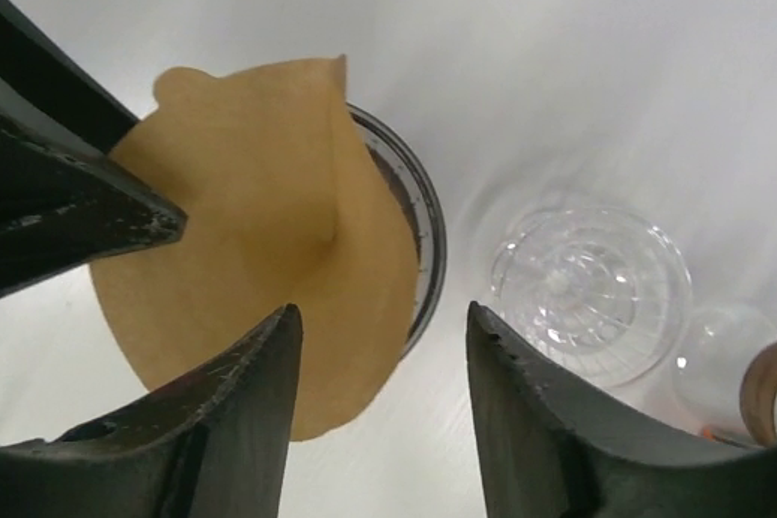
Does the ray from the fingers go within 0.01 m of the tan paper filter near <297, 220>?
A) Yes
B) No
B)
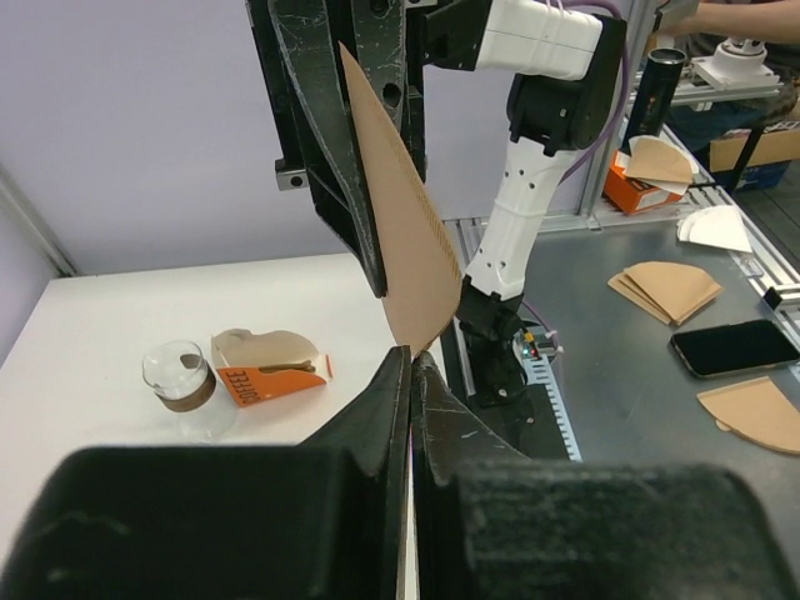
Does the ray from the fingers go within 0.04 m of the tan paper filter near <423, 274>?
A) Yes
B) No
A)
